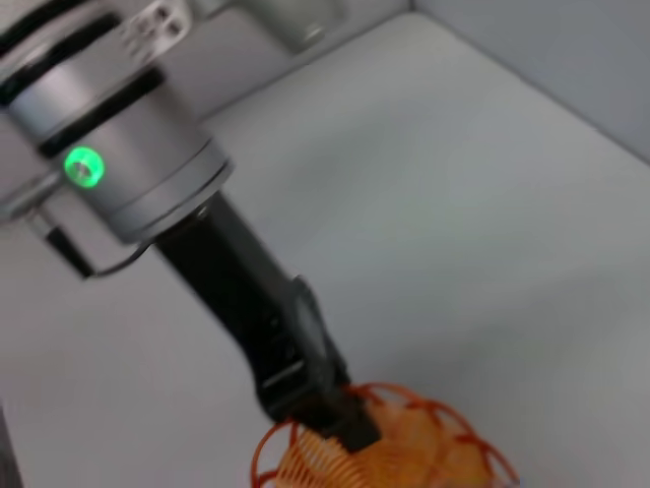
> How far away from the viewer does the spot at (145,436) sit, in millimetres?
about 472 millimetres
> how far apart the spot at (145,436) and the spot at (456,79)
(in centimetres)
about 42.3 centimetres
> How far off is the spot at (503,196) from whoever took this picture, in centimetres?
about 51.4 centimetres
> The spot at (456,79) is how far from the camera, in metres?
about 0.610 metres
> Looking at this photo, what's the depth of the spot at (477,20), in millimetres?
about 666 millimetres
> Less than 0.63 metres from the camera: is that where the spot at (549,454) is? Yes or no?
yes
